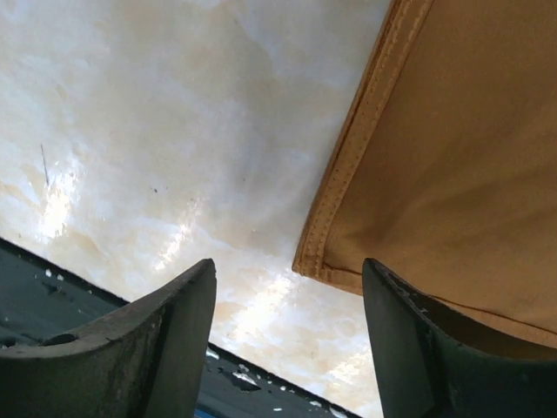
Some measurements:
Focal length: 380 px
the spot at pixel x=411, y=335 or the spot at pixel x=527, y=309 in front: The spot at pixel x=411, y=335
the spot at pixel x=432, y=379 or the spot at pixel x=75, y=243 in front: The spot at pixel x=432, y=379
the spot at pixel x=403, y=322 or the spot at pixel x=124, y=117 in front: The spot at pixel x=403, y=322
